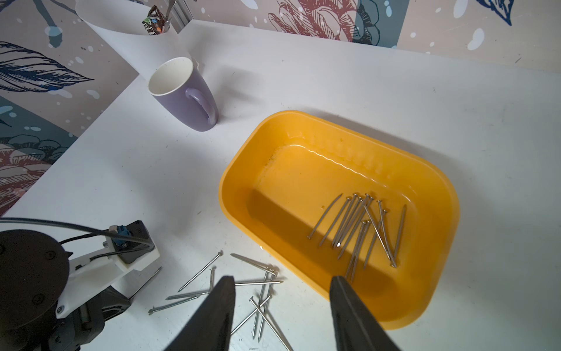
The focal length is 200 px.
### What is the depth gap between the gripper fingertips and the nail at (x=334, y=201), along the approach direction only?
6.5 in.

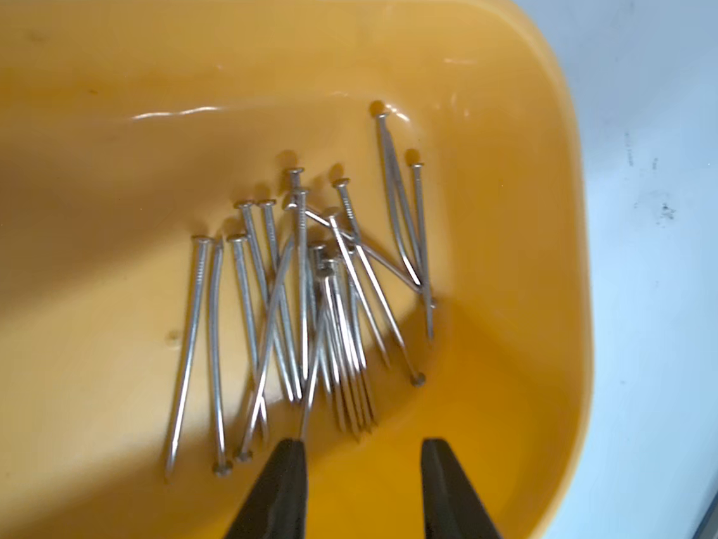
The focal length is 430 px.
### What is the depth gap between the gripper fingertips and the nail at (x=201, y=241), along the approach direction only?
2.2 in.

